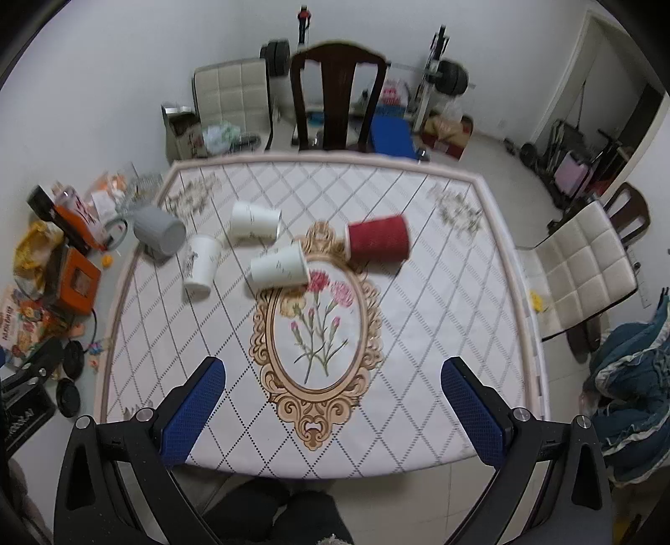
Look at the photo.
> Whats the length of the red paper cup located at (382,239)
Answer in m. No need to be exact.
About 0.11 m, I think.
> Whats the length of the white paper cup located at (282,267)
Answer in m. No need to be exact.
About 0.09 m, I think.
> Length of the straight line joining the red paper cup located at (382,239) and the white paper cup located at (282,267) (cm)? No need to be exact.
My estimate is 17 cm.
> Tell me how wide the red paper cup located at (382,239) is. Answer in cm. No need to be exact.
I'd estimate 7 cm.
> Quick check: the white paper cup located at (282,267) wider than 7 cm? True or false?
False
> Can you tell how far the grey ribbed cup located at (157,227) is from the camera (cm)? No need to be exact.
It's about 40 cm away.
